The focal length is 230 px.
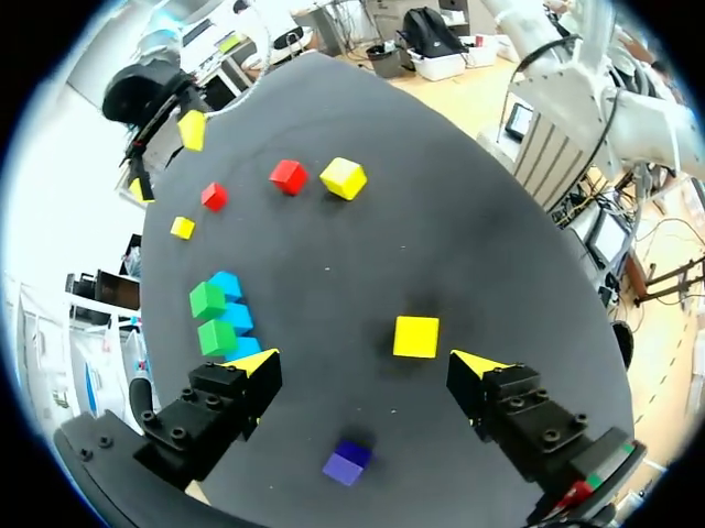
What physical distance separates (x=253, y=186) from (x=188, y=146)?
15.5 cm

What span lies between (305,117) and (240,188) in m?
0.159

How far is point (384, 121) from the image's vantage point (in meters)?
0.267

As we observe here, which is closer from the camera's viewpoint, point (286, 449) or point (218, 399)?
point (218, 399)

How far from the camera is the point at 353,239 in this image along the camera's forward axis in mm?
232

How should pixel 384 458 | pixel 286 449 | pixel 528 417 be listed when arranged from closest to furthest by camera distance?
pixel 528 417 < pixel 384 458 < pixel 286 449

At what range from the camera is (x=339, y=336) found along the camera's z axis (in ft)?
0.690

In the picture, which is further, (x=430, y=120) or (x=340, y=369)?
(x=430, y=120)

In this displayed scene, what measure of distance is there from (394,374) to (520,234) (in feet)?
0.582

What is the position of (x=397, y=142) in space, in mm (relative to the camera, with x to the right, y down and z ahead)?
(41, -155, 252)

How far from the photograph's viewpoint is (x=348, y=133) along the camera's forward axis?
0.278 meters

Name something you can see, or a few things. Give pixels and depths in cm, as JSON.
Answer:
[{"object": "purple cube", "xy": [347, 463], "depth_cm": 14.7}, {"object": "yellow cube", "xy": [415, 337], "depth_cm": 16.4}]

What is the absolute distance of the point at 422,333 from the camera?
16.4 centimetres

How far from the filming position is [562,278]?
163 mm

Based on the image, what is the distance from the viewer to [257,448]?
19.8 cm

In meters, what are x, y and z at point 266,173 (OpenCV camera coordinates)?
(-0.144, -0.142, 0.301)

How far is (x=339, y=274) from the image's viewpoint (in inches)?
8.92

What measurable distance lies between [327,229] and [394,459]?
246mm
